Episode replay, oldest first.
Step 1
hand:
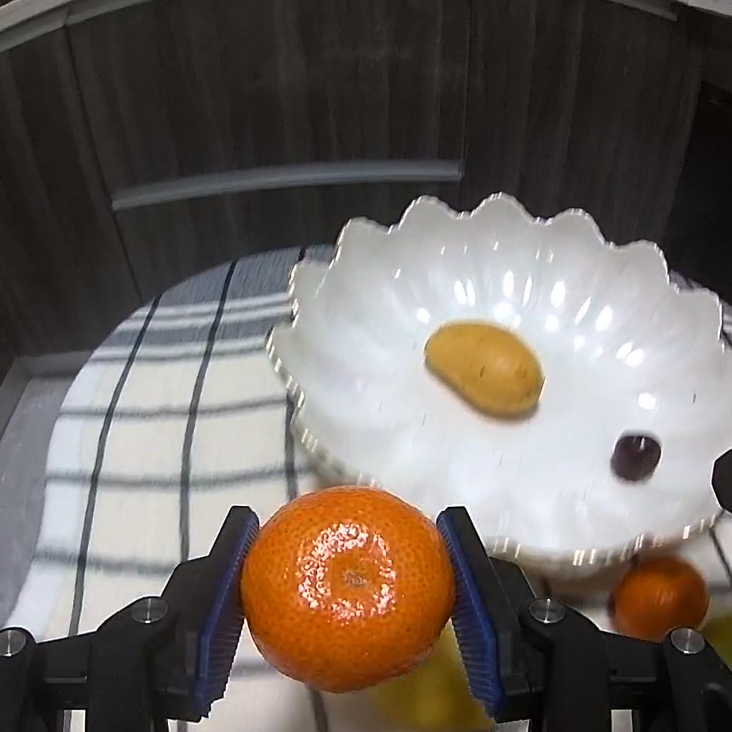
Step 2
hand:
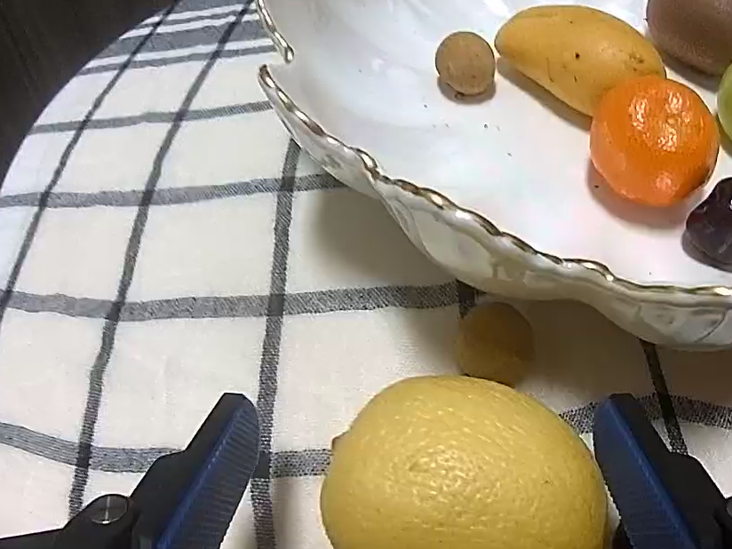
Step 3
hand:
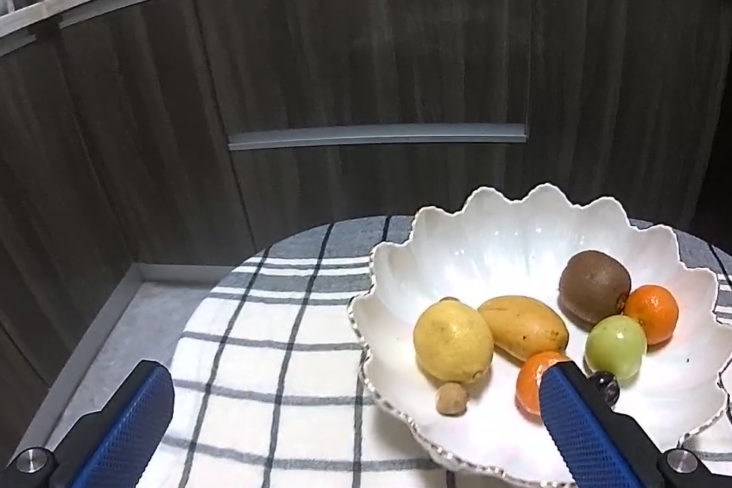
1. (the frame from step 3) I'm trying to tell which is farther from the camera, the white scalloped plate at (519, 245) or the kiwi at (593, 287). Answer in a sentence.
The white scalloped plate, it's more distant.
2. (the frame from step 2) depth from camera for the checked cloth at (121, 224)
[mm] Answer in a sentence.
I'd say 199 millimetres.
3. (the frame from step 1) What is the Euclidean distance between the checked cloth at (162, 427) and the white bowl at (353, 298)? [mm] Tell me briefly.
Straight line: 148 millimetres.
